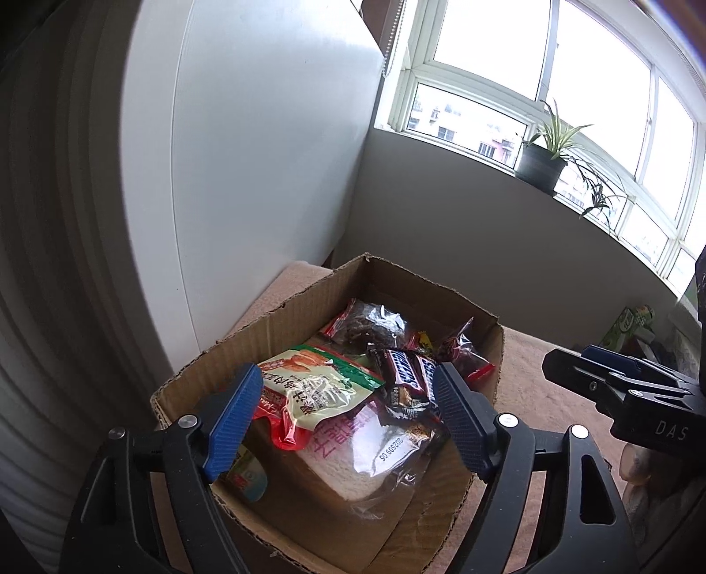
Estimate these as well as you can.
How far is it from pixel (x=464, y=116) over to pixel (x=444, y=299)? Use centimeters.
135.0

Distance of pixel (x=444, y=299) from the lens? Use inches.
10.6

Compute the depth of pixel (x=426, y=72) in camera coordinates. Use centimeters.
98.3

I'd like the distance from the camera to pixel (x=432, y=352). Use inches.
10.1

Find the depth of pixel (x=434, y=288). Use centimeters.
27.1

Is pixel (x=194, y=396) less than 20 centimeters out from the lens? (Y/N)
Y

